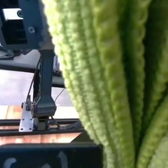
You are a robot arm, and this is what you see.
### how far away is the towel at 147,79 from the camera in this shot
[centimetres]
5.7 cm, roughly.

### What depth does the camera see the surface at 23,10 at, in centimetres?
12.7 cm or so.

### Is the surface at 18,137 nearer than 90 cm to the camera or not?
Yes.

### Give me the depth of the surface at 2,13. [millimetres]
It's 134 mm away.

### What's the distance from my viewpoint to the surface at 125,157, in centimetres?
It's roughly 6.0 cm from the lens.

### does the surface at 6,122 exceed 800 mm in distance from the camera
No.

